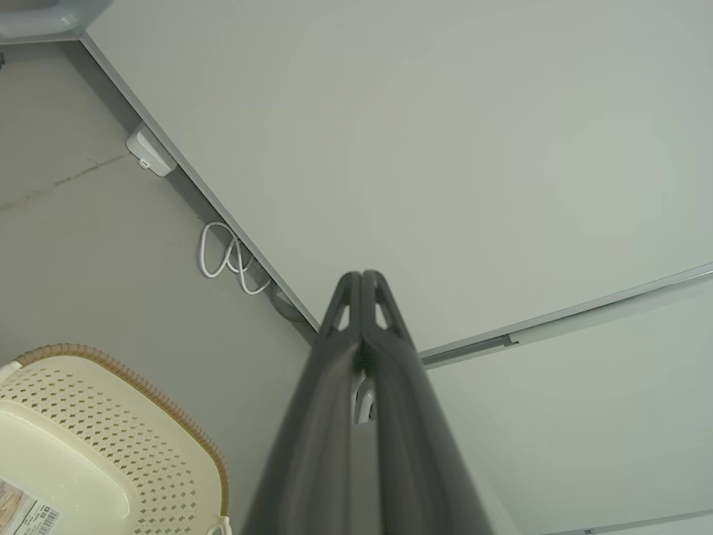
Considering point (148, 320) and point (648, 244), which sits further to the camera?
point (648, 244)

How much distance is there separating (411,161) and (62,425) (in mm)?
635

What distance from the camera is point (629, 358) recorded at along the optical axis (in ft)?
2.827

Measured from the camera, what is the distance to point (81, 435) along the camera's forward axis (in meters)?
0.444

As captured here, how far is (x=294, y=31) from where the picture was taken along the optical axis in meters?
0.568

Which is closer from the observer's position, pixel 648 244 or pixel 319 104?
pixel 319 104

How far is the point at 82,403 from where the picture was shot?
16.42 inches

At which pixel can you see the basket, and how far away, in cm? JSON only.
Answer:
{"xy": [68, 431], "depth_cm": 43.8}

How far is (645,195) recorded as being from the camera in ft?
2.111

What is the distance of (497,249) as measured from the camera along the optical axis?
2.453 ft

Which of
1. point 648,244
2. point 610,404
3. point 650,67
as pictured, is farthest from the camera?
point 610,404

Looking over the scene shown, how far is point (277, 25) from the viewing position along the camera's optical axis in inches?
22.28

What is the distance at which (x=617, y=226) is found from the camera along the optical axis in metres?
0.685

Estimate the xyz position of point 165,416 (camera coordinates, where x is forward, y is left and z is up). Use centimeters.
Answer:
(43.0, 22.2, -17.3)

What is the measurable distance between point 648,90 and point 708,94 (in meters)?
0.101

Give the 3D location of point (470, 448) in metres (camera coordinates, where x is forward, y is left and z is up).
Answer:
(1.164, -0.369, -0.584)

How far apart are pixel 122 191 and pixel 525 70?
726mm

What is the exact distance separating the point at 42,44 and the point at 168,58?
0.741 ft
